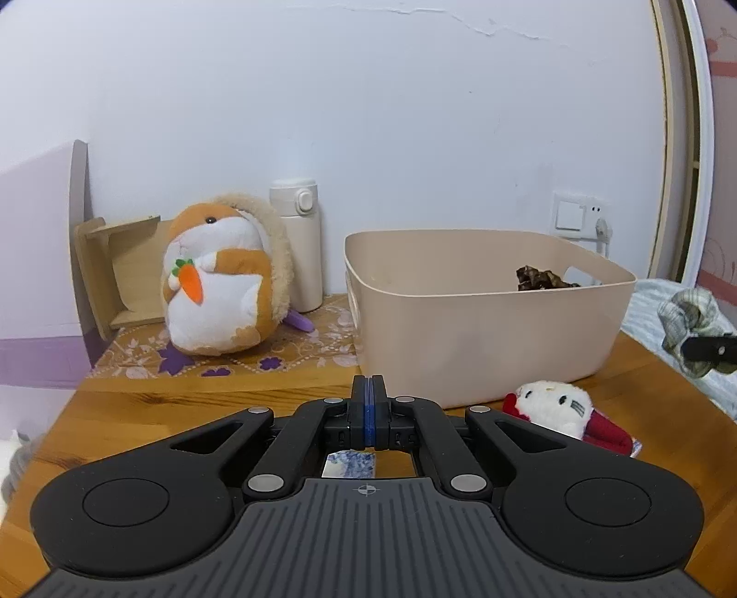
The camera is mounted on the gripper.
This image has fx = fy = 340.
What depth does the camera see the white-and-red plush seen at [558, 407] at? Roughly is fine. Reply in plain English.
The estimated depth of the white-and-red plush seen at [558, 407] from the camera is 21 cm.

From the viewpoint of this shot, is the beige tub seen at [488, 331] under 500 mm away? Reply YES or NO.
YES

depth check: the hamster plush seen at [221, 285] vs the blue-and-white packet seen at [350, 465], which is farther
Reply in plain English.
Comparing the hamster plush seen at [221, 285] with the blue-and-white packet seen at [350, 465], the object at greater depth is the hamster plush.

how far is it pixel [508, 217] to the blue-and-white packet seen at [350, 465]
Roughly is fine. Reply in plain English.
The 3D distance between pixel [508, 217] and the blue-and-white packet seen at [350, 465] comes to 48 cm.

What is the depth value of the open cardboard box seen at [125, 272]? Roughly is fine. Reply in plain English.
The camera sees the open cardboard box seen at [125, 272] at a depth of 42 cm.

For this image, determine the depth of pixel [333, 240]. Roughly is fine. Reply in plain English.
Looking through the camera, pixel [333, 240] is about 51 cm away.

